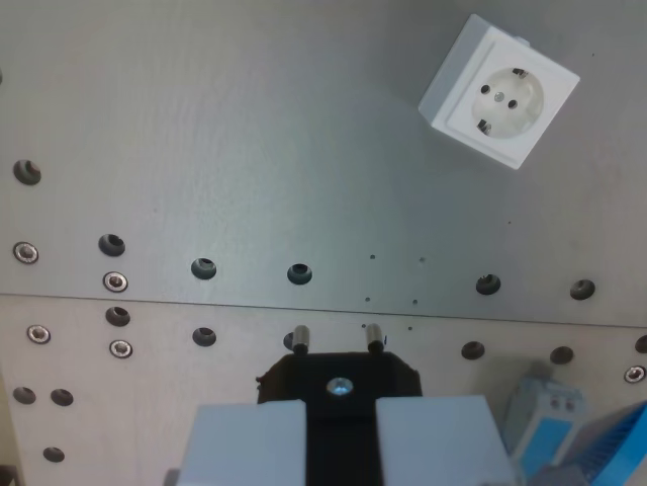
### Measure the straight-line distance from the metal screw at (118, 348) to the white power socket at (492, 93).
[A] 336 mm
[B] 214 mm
[A] 336 mm

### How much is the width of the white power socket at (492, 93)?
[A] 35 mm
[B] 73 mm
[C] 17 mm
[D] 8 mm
[B] 73 mm

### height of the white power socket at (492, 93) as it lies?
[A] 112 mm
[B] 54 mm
[B] 54 mm

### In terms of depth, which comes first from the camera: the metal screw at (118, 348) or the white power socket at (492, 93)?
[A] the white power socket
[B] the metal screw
[A] the white power socket

